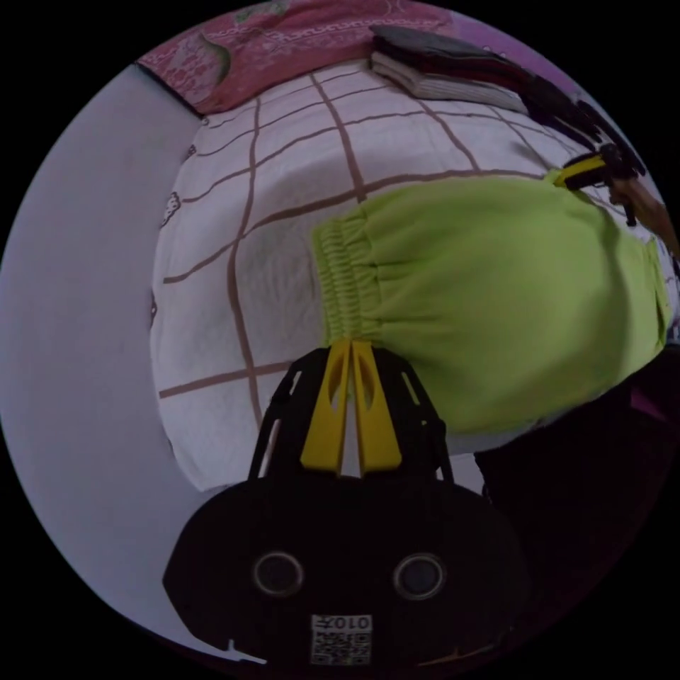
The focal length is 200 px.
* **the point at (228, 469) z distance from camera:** 262 mm.
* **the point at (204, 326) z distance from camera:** 255 mm.
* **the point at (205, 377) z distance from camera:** 255 mm.
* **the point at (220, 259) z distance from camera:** 253 mm.
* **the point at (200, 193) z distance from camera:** 278 mm.
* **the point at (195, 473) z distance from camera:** 262 mm.
